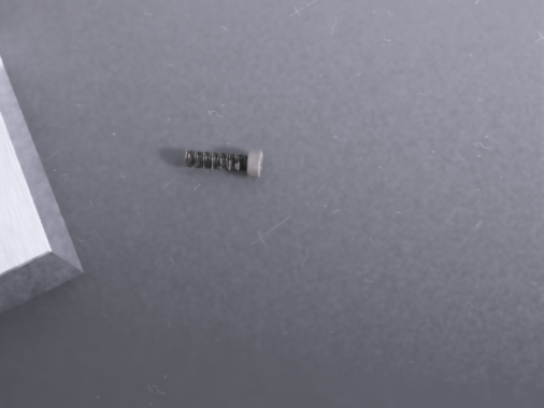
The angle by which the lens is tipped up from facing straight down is 21 degrees.
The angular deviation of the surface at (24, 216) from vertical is 90 degrees.
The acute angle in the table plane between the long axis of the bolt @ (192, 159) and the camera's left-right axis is 5 degrees.
